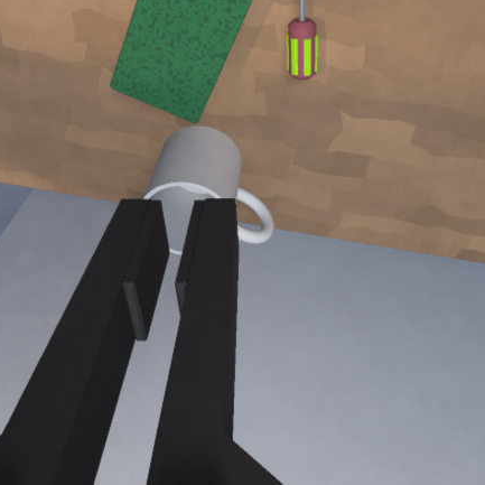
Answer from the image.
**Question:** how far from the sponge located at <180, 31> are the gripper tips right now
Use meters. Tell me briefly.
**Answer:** 0.263 m from the fingertips.

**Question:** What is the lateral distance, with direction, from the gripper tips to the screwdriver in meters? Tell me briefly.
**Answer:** Should be 0.031 m to the right.

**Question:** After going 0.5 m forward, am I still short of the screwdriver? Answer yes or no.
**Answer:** no

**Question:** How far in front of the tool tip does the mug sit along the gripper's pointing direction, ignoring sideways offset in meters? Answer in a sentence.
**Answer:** That'd be 0.231 m.

